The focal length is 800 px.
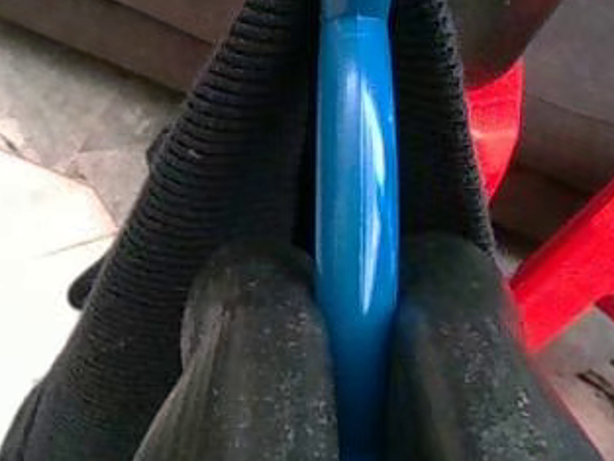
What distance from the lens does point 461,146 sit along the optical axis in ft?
0.354

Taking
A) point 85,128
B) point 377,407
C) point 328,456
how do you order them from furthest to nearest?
1. point 85,128
2. point 377,407
3. point 328,456

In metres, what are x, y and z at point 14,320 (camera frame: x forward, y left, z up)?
(0.953, 0.355, -0.110)

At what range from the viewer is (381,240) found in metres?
0.085

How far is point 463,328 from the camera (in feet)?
0.244

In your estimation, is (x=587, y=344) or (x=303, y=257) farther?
(x=587, y=344)

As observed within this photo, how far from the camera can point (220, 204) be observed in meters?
0.106

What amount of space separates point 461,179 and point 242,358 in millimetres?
54

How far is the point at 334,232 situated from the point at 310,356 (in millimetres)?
19

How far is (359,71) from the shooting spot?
0.286ft

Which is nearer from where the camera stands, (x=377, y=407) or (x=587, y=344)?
(x=377, y=407)

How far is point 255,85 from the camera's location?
99mm

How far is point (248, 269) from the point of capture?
8.4 centimetres

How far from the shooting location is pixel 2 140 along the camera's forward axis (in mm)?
1129

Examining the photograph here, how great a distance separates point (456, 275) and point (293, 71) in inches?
1.30

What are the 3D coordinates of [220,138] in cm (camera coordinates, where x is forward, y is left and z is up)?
(10.1, 1.1, 1.2)

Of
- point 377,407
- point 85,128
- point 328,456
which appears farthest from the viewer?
point 85,128

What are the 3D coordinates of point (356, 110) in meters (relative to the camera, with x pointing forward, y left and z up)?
(0.086, -0.005, 0.013)

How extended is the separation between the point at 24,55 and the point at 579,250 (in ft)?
2.972

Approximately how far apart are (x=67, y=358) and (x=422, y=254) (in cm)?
5.8

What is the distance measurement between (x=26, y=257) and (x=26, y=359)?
14.9 cm

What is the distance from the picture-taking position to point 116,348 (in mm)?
112

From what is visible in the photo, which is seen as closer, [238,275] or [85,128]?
[238,275]
